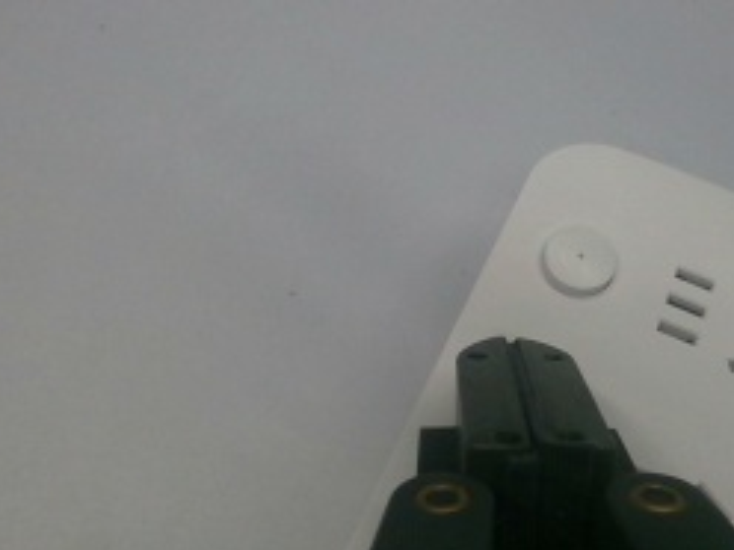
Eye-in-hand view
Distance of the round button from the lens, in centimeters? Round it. 12
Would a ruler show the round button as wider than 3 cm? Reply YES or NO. NO.
